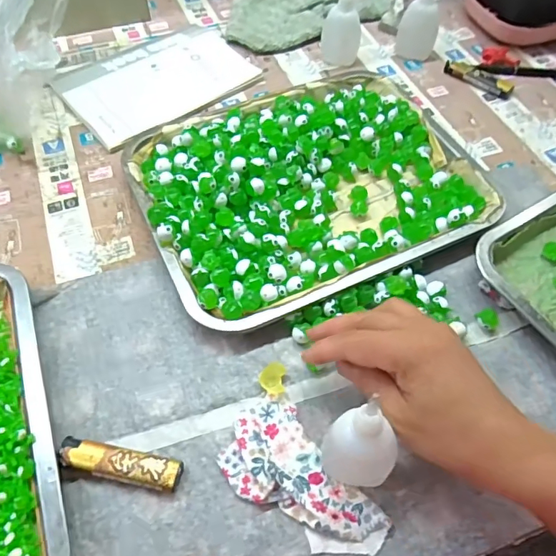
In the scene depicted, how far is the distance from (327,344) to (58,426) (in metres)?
0.194

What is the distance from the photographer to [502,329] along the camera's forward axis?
384mm

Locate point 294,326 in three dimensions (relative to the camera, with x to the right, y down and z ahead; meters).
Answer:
(0.012, 0.037, 0.367)

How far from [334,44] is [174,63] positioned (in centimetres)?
18.6

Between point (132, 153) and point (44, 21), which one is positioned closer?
point (132, 153)

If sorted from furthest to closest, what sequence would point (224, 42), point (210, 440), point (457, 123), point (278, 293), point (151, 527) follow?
point (224, 42) → point (457, 123) → point (278, 293) → point (210, 440) → point (151, 527)

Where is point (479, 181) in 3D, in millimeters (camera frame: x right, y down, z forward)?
(186, -88, 443)

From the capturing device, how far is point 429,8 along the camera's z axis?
0.535m

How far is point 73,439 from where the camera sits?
32.0cm

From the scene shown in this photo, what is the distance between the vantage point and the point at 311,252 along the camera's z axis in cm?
40.6

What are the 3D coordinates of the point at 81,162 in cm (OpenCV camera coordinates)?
(-19.5, -11.4, 47.6)

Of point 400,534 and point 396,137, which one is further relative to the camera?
point 396,137

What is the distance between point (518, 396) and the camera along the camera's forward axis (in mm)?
352

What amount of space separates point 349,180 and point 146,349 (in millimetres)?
247

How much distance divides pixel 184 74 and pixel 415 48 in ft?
0.892

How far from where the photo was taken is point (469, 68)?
1.810 ft

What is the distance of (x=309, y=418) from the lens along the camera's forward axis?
33.9cm

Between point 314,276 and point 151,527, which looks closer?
point 151,527

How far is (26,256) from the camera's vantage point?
1.360 feet

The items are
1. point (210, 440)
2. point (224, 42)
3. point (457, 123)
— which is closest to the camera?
point (210, 440)

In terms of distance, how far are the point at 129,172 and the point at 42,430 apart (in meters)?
0.232

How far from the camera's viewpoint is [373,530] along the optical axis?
0.976 ft

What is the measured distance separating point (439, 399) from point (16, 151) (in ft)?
1.493
